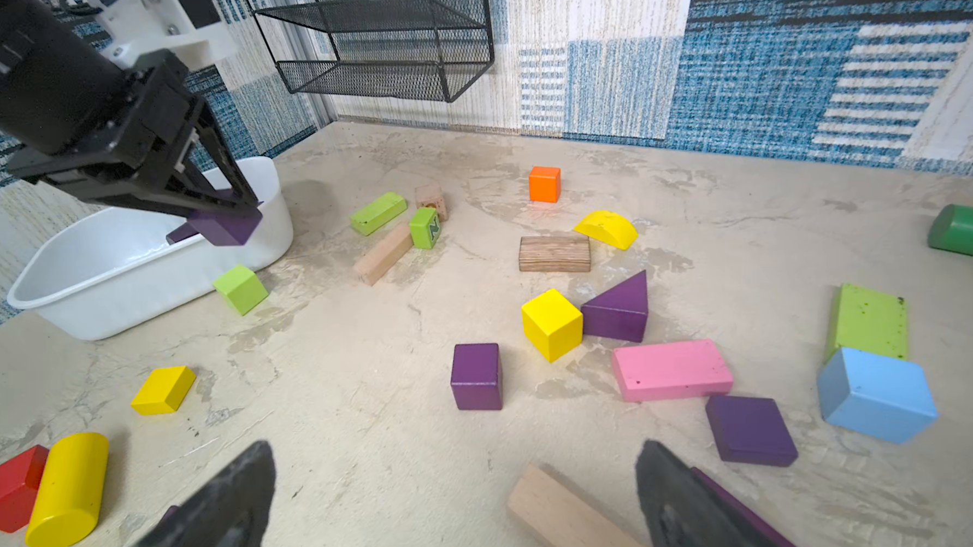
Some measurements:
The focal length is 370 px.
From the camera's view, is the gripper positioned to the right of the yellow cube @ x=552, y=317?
No.
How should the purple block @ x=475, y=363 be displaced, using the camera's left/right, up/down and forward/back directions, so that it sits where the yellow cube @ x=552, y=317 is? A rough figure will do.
Right: 5 centimeters, up: 2 centimeters, forward: 2 centimeters.
